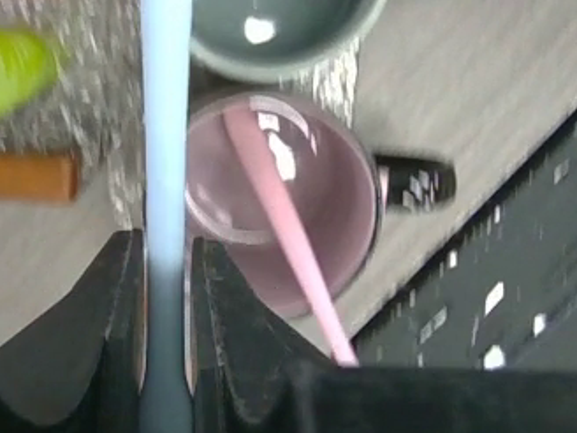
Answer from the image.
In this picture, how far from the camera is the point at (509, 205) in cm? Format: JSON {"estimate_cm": 39.3}
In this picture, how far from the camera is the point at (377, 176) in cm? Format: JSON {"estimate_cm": 29.0}
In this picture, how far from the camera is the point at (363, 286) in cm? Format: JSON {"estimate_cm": 39.7}
